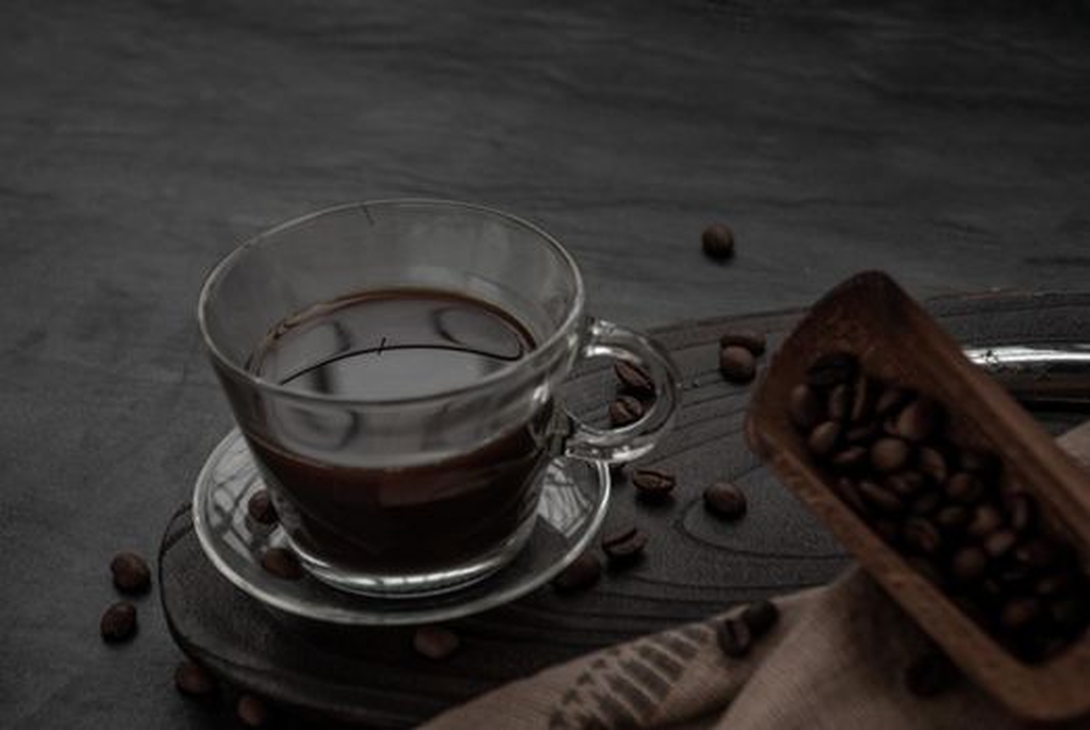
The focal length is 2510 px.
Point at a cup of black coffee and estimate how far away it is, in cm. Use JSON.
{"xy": [411, 384], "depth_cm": 59.5}
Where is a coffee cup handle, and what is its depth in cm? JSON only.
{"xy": [651, 418], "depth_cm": 60.4}
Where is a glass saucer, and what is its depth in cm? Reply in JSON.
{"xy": [332, 605], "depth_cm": 59.5}
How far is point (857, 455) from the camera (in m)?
0.57
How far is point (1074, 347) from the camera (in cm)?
65.8
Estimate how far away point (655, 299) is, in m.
0.77
